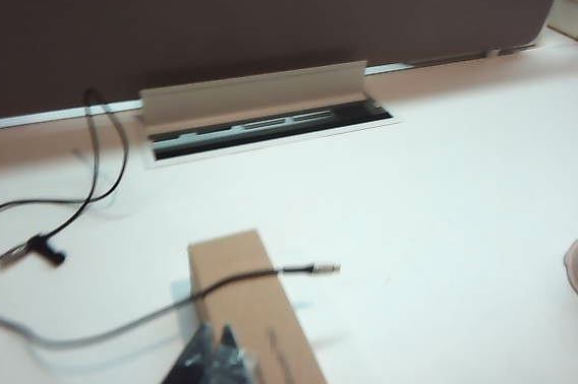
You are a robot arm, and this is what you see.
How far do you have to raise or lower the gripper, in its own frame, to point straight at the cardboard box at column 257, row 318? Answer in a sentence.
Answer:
In the gripper frame, the vertical correction needed to align with the cardboard box at column 257, row 318 is 20.2 centimeters down.
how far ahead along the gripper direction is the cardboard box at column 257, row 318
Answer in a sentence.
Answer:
Along the tool axis, the cardboard box at column 257, row 318 sits beyond the tool tip by 18.7 centimeters.
